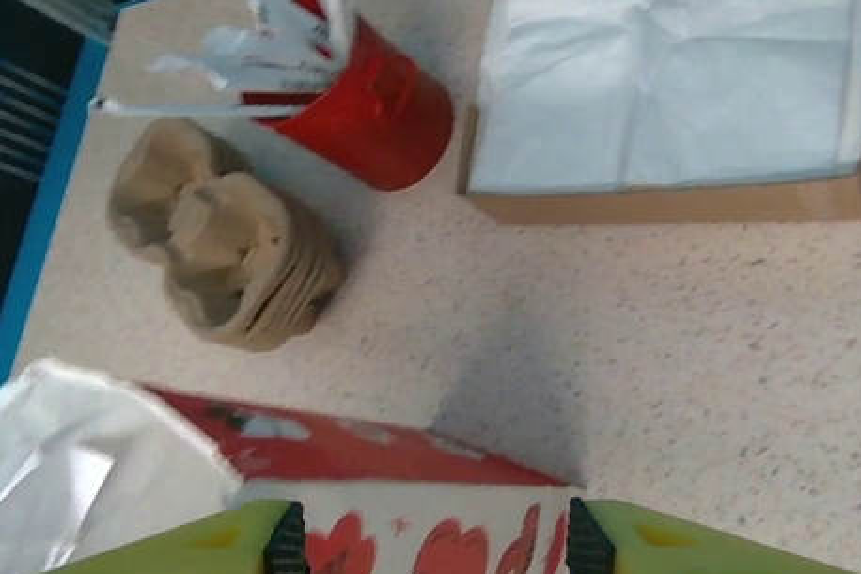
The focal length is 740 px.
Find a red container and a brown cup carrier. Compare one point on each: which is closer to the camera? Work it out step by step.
Red container: pixel (380, 123), depth ≈ 45.6 cm
Brown cup carrier: pixel (243, 253), depth ≈ 53.6 cm
Depths: 45.6 < 53.6
Closer to the camera: red container
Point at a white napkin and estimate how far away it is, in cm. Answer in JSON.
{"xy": [677, 19], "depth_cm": 39.8}
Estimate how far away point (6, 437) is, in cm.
25.4
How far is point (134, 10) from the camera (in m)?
0.831
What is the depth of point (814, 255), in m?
0.366
